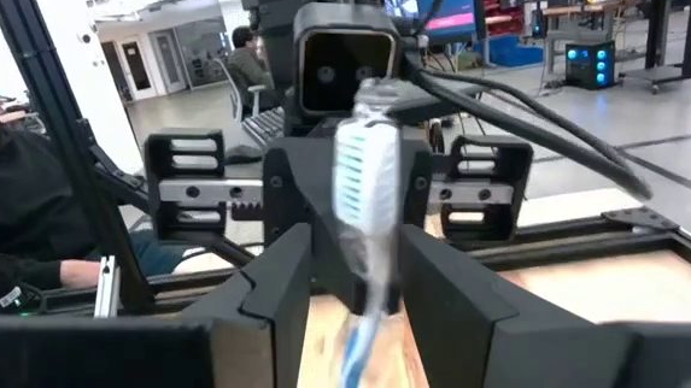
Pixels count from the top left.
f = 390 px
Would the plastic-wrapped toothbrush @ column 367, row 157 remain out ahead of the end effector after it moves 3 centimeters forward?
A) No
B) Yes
A

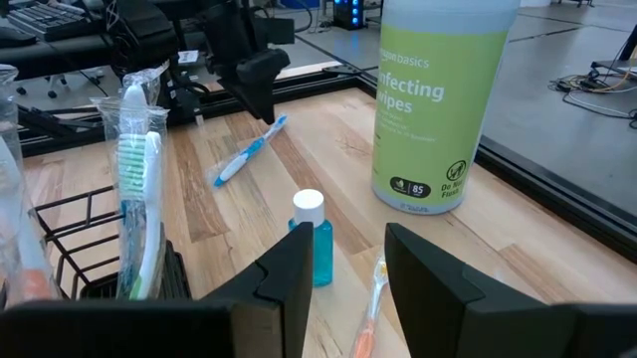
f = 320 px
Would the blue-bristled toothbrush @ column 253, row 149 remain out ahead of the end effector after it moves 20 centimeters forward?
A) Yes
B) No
A

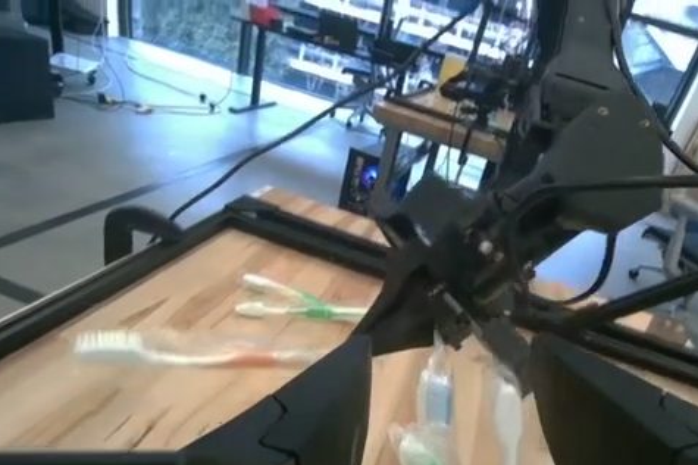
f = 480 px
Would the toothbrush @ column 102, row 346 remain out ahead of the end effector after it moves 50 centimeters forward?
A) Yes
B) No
B

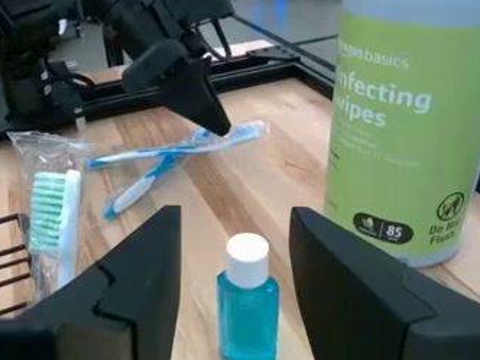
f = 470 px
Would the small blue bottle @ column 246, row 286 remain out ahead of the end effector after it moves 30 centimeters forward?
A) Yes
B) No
B

